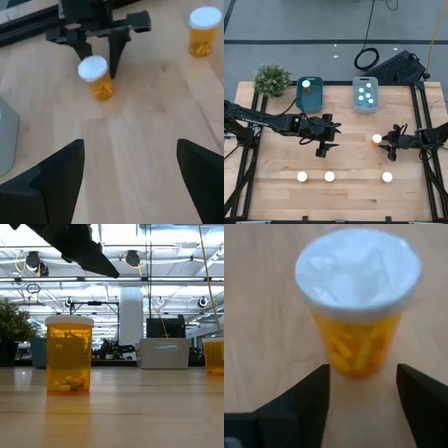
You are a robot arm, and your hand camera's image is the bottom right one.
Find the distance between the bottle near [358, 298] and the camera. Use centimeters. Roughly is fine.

7 centimeters

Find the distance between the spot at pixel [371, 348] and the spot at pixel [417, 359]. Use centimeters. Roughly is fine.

5 centimeters

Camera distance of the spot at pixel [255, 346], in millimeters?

142 millimeters

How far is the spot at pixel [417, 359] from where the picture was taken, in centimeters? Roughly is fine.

13 centimeters

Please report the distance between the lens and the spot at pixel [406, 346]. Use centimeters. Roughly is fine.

13 centimeters

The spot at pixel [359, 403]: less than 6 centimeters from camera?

No

